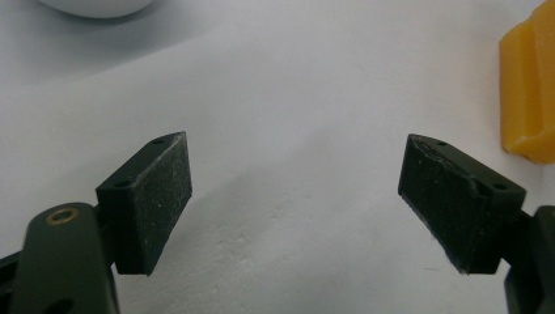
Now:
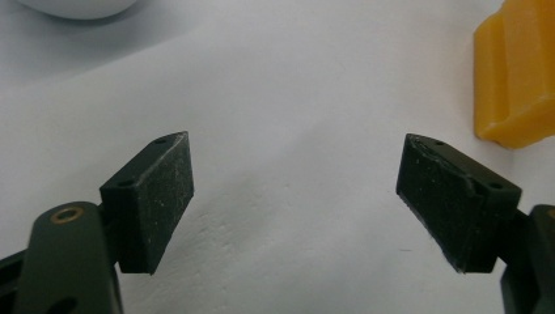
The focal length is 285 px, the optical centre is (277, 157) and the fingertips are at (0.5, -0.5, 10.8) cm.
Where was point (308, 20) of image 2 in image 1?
[329, 23]
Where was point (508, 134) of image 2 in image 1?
[540, 148]
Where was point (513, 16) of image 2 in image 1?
[544, 25]
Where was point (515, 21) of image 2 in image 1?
[546, 31]
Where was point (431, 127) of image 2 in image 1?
[456, 138]
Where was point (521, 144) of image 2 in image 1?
[552, 159]
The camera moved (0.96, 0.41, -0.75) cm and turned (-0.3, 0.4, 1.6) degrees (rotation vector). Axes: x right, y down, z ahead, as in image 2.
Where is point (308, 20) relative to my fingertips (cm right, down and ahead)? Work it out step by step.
In image 1: (329, 23)
Lens distortion: small
Without the rotation = (329, 23) rotated by (0.3, -0.4, -1.6) degrees = (323, 20)
Parallax in x = 323 - 308 = 15 px
Pixels from centre = 323 - 277 = 46 px
Depth = (focal length * move right - pixels from centre * move ahead) / parallax = (285 * 0.96 - 46 * (-0.75)) / 15 = (273.6 - (-34.5)) / 15 = 308.1 / 15 = 20.5 cm
Right of the camera = (x - centre x) * depth / focal length = (308 - 277) * 20.5 / 285 = 2.2 cm
Down from the camera = (y - centre y) * depth / focal length = (20 - 157) * 20.5 / 285 = -9.9 cm
Offset = (right, down, depth) - fingertips = (2.2, -9.9, 20.5) - (0.5, -0.5, 10.8) = (1.7, -9.4, 9.7) cm
Between the fingers? no
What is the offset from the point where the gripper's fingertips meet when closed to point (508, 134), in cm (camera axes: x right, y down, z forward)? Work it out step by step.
In image 1: (540, 148)
Lens distortion: small
Without the rotation = (540, 148) rotated by (0.3, -0.4, -1.6) degrees = (536, 139)
Parallax in x = 536 - 508 = 28 px
Pixels from centre = 536 - 277 = 259 px
Depth = (focal length * move right - pixels from centre * move ahead) / parallax = (285 * 0.96 - 259 * (-0.75)) / 28 = (273.6 - (-194.25)) / 28 = 467.85 / 28 = 16.7 cm
Right of the camera: about 13.7 cm
Down from the camera: about -1.4 cm
Offset = (right, down, depth) - fingertips = (13.7, -1.4, 16.7) - (0.5, -0.5, 10.8) = (13.2, -0.9, 5.9) cm
Between the fingers? no
